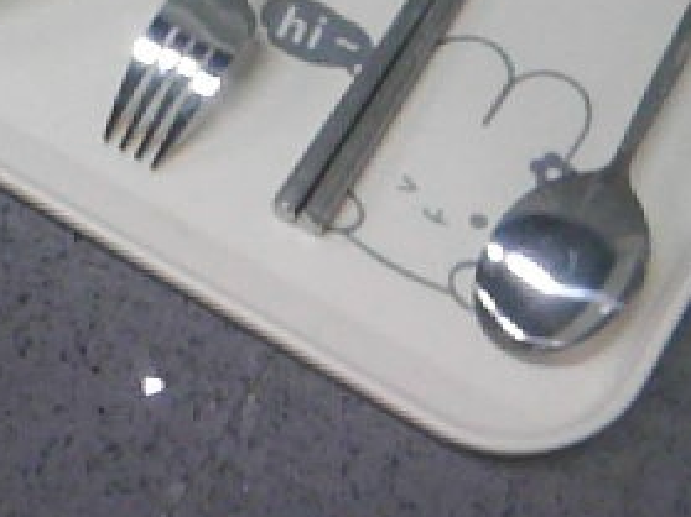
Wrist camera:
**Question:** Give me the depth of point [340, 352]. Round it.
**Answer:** It's about 29 centimetres away.

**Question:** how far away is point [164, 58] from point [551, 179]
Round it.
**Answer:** Estimated: 10 centimetres.

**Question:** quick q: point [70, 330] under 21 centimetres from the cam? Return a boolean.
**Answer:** False

